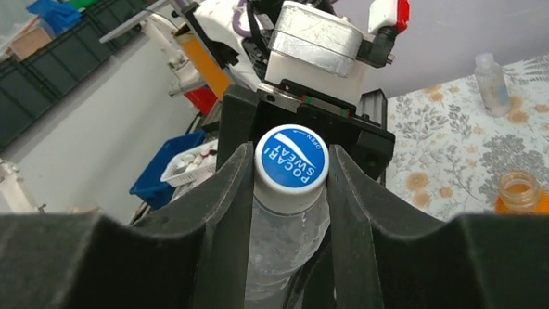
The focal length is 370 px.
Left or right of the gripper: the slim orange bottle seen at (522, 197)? right
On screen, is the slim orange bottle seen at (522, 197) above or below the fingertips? below
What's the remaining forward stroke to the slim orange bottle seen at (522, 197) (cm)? 9.3 centimetres
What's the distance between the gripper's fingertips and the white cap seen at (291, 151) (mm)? 20 millimetres
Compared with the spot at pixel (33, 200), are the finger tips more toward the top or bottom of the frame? top
